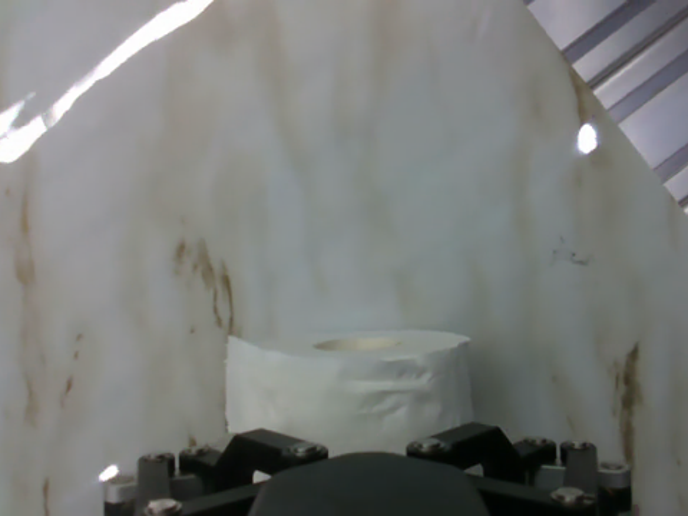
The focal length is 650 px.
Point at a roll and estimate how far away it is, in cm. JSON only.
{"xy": [356, 392], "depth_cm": 24.6}
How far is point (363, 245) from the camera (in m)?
0.350
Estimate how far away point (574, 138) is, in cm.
34.7
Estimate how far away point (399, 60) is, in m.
0.350
